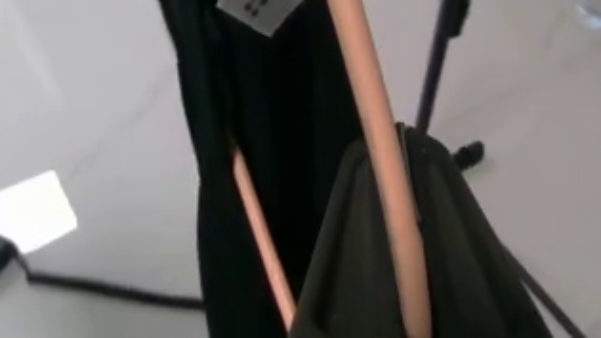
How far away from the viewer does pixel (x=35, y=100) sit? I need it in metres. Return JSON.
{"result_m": 1.44}
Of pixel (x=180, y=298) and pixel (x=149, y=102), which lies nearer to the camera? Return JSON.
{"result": "pixel (x=180, y=298)"}
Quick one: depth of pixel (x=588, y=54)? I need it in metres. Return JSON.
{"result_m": 1.52}
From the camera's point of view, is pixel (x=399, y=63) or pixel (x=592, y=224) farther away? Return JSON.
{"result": "pixel (x=399, y=63)"}
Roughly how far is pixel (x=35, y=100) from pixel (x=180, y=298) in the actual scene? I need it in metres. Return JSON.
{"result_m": 0.60}
